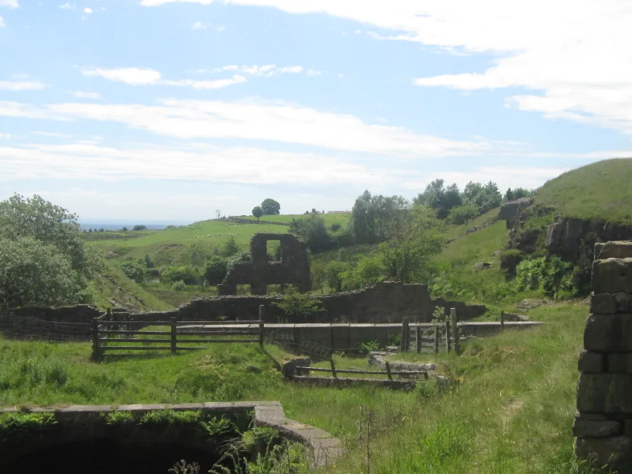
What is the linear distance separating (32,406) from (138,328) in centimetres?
1109

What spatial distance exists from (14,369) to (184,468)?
8.11 metres

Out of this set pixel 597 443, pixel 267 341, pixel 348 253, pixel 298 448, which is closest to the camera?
pixel 597 443

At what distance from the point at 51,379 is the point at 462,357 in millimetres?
8628

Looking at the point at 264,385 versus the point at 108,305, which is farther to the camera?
the point at 108,305

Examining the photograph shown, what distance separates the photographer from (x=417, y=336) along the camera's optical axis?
71.5ft

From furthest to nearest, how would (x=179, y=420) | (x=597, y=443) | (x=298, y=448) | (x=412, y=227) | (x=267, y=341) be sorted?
(x=412, y=227), (x=267, y=341), (x=179, y=420), (x=298, y=448), (x=597, y=443)

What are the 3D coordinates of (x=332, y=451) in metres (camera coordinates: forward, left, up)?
(9.70, -0.22, -2.86)

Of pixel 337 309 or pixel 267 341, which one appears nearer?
pixel 267 341

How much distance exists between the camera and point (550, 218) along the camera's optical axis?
1761 inches

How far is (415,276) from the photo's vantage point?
132 feet

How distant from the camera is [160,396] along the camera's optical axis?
15667 mm

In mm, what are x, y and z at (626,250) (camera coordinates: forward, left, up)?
(9043, -3889, -161)

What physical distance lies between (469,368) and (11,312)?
1914 centimetres

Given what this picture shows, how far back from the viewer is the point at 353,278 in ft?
136

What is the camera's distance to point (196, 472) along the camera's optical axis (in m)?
8.60

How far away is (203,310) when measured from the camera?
101 feet

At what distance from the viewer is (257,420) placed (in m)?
12.3

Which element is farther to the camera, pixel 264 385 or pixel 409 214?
pixel 409 214

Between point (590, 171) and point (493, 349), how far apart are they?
43152mm

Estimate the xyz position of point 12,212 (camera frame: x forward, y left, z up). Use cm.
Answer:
(3834, 1498, 115)

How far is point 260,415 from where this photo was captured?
12.5 metres

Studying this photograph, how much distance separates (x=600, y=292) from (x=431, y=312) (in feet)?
84.0
